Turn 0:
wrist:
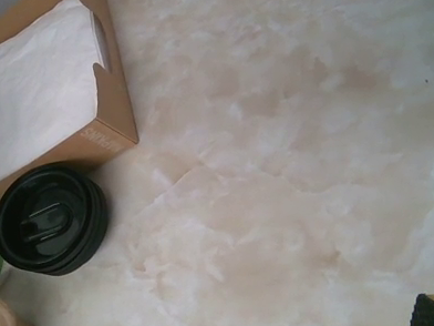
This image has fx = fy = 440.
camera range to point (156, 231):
36.0 cm.
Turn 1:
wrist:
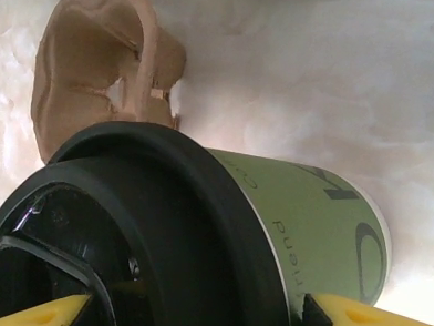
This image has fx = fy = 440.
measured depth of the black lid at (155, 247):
7.7 cm.
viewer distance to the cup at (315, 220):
11.3 cm.
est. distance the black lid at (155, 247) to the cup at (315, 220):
5.1 cm.
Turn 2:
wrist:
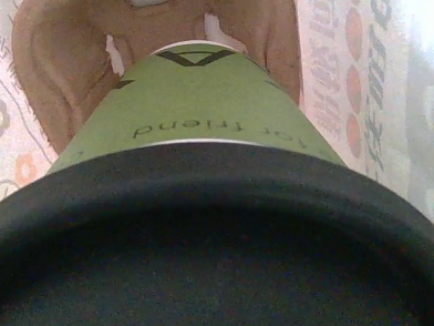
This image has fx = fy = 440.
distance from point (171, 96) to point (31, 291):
4.6 cm.
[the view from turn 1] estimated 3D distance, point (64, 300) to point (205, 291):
3.0 cm.
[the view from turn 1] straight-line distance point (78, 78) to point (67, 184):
18.4 cm.
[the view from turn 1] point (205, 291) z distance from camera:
7.9 cm.
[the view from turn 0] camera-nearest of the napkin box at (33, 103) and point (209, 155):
Point (209, 155).
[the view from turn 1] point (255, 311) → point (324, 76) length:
13.0 cm.
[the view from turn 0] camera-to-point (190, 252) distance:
34.0 cm.
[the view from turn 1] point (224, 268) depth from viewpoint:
8.2 cm.
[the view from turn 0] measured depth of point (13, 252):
34.9 cm.
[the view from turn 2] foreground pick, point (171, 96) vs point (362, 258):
Point (362, 258).
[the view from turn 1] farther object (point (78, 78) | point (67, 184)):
Point (78, 78).
